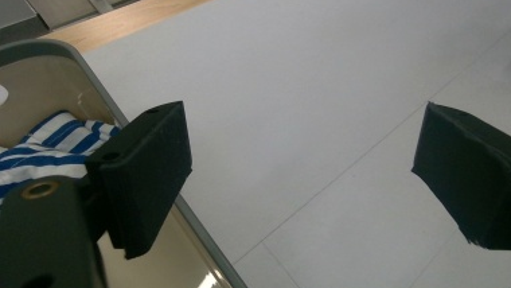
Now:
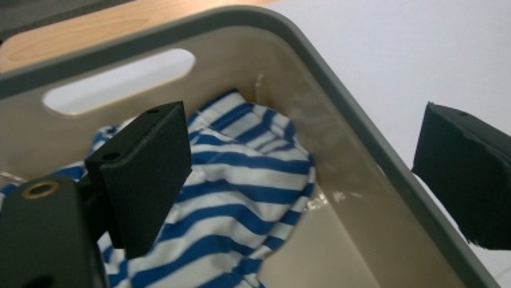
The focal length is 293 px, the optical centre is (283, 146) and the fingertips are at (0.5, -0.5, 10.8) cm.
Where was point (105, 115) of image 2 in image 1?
out of view
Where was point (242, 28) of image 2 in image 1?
[44, 58]
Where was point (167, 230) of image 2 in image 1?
out of view
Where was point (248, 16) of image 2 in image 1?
[42, 47]
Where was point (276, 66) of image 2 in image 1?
[84, 85]
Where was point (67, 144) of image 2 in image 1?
out of view
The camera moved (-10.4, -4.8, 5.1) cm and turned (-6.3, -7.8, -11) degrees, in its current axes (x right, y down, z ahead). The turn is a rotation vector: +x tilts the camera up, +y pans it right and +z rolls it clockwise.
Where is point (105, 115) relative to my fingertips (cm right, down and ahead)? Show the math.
In image 1: out of view, so can't triangulate
Estimated depth ≈ 17.4 cm
Right of the camera = (x − centre x) × depth / focal length = (105 − 283) × 17.4 / 293 = -10.6 cm
Down from the camera = (y − centre y) × depth / focal length = (115 − 146) × 17.4 / 293 = -1.8 cm
From the fingertips = (right, down, depth) − fingertips = (-10.6, -1.8, 17.4) − (0.5, -0.5, 10.8) = (-11.1, -1.3, 6.6) cm
Is that point where the fingertips would close? no
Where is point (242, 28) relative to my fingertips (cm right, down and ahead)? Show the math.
In image 1: (44, 58)
Lens distortion: small
Corrected for the turn = (44, 58) rotated by (6.3, 7.8, 11) degrees = (117, -7)
Parallax in x = 117 − 242 = -125 px
Pixels from centre = 117 − 283 = -166 px
Depth = (focal length × move right − pixels from centre × move ahead) / parallax = (293 × (-10.4) − (-166) × 5.1) / (-125) = (-3047.2 − (-846.6)) / (-125) = -2200.6 / (-125) = 17.6 cm
Right of the camera = (x − centre x) × depth / focal length = (242 − 283) × 17.6 / 293 = -2.5 cm
Down from the camera = (y − centre y) × depth / focal length = (28 − 146) × 17.6 / 293 = -7.1 cm
From the fingertips = (right, down, depth) − fingertips = (-2.5, -7.1, 17.6) − (0.5, -0.5, 10.8) = (-3.0, -6.6, 6.8) cm
Is that point where the fingertips would close? no
